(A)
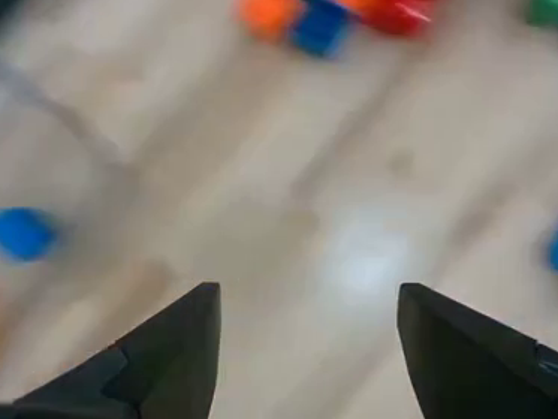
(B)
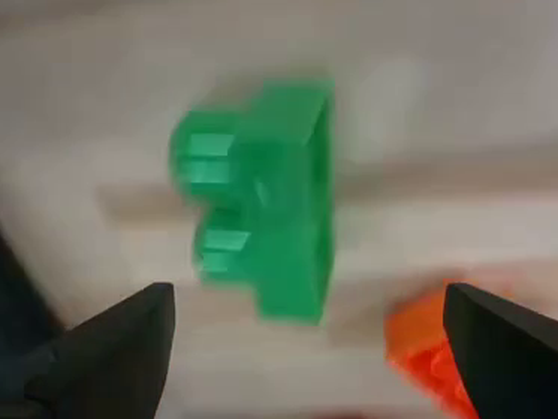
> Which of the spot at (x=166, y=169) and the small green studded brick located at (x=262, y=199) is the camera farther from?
the spot at (x=166, y=169)
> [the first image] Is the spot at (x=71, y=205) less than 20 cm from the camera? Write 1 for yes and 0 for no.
0
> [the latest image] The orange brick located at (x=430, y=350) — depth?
16.1 cm
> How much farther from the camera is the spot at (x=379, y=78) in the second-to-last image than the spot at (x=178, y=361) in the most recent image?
13.7 cm
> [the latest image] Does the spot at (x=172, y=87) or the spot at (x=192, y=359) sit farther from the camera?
the spot at (x=192, y=359)
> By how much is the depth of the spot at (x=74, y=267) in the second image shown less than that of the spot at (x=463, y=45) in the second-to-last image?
17.1 cm
